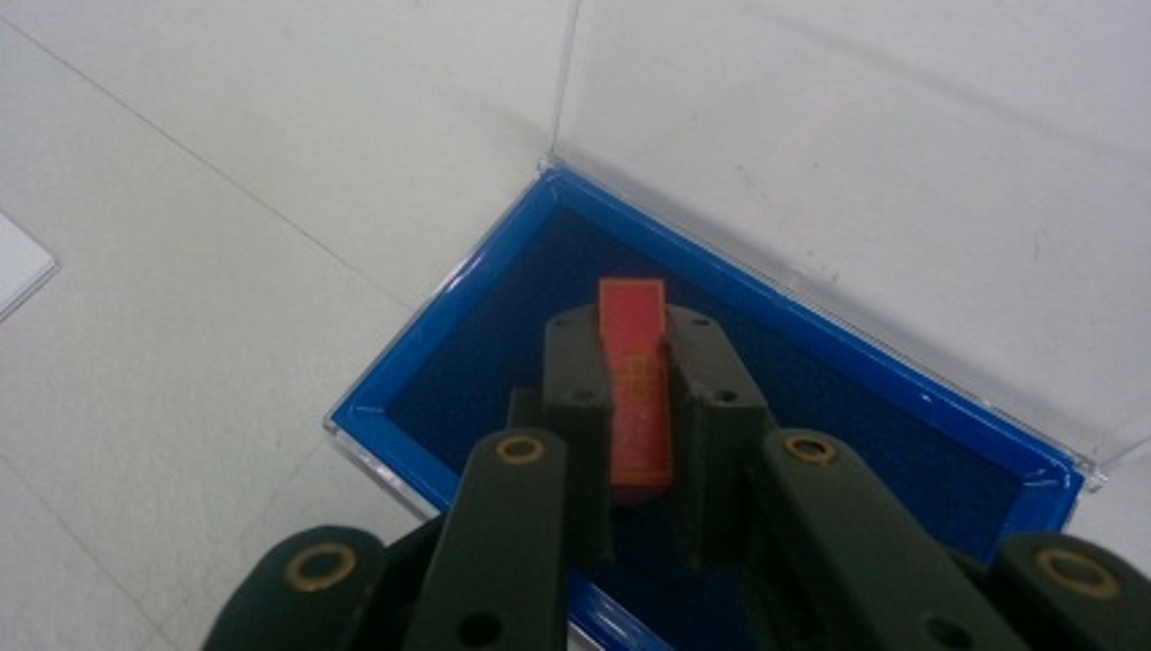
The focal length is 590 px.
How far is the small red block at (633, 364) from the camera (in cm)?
9.9
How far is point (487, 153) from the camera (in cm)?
17.5
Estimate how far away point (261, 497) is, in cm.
14.1
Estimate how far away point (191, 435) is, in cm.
14.8
